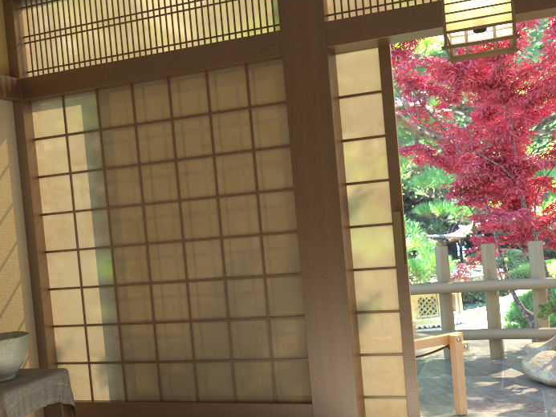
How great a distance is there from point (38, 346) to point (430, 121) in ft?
22.4

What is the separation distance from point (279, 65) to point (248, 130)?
0.41 metres

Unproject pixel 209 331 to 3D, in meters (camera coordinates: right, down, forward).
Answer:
(-0.42, 0.76, 4.32)

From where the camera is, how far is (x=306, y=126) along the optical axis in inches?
158

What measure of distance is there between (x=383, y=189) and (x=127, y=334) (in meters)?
1.86

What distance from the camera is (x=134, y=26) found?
4.44 meters

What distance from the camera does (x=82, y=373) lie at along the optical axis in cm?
461

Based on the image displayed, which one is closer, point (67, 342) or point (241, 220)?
point (241, 220)

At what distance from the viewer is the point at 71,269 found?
4.62 m

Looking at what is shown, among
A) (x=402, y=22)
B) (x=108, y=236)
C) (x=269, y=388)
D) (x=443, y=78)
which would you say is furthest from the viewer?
(x=443, y=78)

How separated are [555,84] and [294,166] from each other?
3.22 metres

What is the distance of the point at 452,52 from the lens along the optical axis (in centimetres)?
245

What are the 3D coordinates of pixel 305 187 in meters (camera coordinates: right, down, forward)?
(0.15, -0.12, 4.02)

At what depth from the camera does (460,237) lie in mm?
9904

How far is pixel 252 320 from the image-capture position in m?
4.22

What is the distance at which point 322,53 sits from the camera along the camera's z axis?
13.0 ft

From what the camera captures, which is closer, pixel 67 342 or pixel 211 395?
pixel 211 395

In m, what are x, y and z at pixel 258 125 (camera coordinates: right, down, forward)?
(-0.11, -0.48, 4.20)

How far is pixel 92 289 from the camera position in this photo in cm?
457

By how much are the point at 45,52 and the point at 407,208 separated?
6.38 metres

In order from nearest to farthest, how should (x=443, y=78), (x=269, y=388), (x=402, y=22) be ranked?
(x=402, y=22), (x=269, y=388), (x=443, y=78)

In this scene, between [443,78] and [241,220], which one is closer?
[241,220]

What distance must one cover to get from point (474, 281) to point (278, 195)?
2882 millimetres
